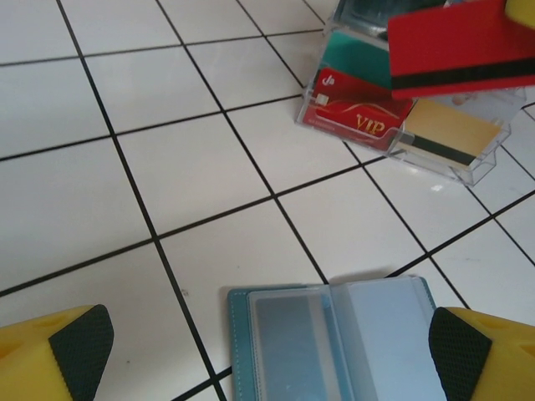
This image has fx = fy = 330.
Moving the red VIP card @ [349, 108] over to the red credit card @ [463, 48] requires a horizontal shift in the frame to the right.
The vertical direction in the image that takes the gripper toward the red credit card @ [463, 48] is up.
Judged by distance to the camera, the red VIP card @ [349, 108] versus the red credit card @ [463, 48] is farther.
